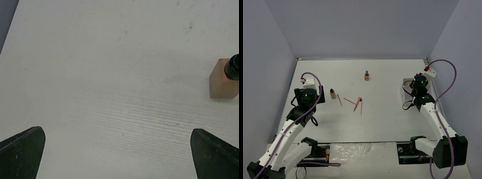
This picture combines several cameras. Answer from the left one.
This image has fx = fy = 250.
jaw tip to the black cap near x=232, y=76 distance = 16.8 cm.
